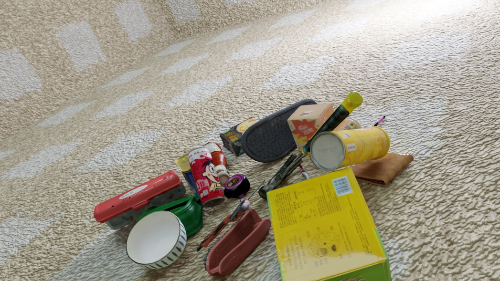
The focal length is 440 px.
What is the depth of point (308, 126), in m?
1.060
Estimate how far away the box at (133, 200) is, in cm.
103.3
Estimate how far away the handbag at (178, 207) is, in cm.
97.4
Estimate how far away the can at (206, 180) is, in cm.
100.7
